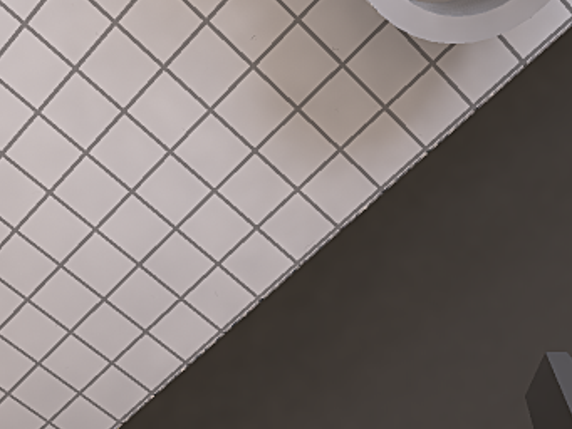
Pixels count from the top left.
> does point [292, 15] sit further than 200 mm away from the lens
Yep.
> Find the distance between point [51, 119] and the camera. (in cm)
Somewhere near 36.0 cm.
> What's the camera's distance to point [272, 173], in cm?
It's roughly 37.5 cm from the lens.
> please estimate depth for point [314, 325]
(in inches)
20.4 in.
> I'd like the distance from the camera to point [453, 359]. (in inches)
Roughly 14.6 in.
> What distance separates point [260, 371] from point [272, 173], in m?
Close to 0.214 m.
